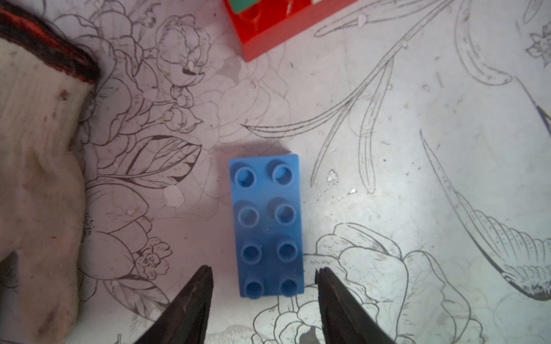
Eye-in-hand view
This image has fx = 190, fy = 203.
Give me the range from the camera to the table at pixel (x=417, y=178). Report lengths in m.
Seen from the camera, the table at pixel (x=417, y=178) lies at a depth of 0.108 m.
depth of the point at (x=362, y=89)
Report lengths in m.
The point at (x=362, y=89) is at a depth of 0.102 m.
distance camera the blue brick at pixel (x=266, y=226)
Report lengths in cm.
The blue brick at pixel (x=266, y=226) lies at roughly 8.9 cm from the camera.
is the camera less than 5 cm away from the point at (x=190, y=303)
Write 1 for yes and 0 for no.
0
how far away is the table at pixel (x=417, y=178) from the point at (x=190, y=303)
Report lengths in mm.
The 3D distance between the point at (x=190, y=303) and the table at pixel (x=417, y=178) comes to 126 mm.
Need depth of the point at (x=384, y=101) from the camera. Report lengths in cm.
The estimated depth of the point at (x=384, y=101) from the camera is 10.3 cm.
